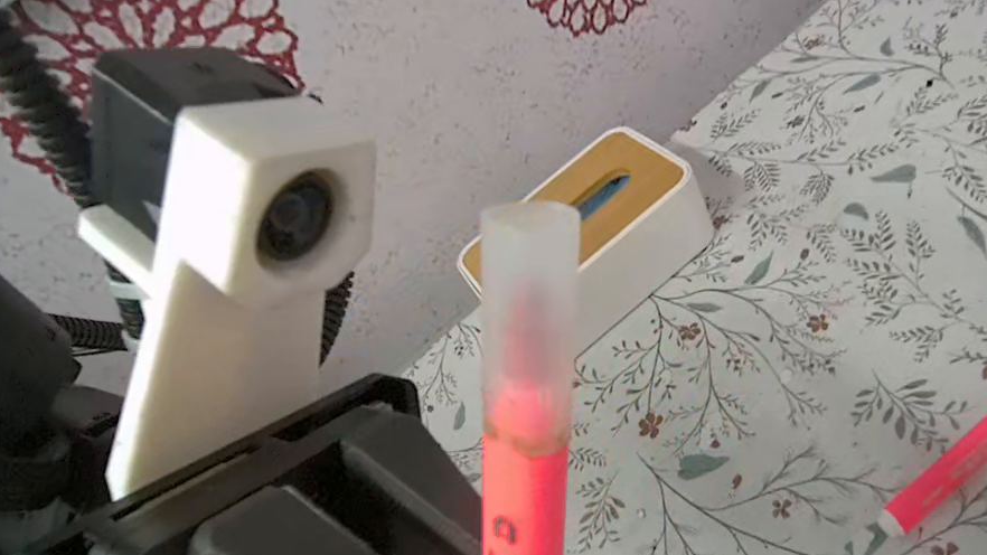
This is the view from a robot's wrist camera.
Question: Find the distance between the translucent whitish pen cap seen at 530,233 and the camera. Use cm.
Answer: 10.9 cm

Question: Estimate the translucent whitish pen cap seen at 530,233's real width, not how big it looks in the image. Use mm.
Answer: 15 mm

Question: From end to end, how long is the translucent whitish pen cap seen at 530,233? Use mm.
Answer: 36 mm

